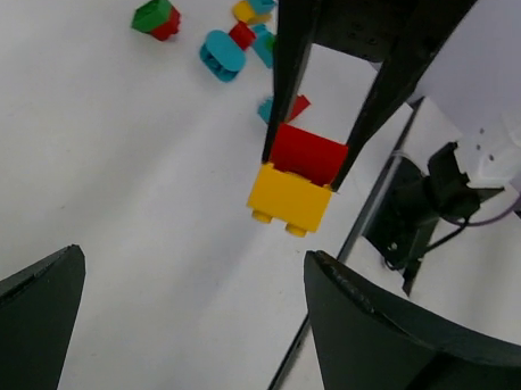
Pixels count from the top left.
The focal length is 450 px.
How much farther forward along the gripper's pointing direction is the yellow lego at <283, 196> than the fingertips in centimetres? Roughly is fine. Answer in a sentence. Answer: Along where the gripper points, the separation between its tips and the yellow lego at <283, 196> is 4 centimetres.
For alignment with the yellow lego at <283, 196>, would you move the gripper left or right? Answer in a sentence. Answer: To grasp the yellow lego at <283, 196>, the jaws have to slide right.
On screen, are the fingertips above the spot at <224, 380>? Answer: Yes.
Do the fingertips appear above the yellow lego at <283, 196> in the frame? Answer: No.
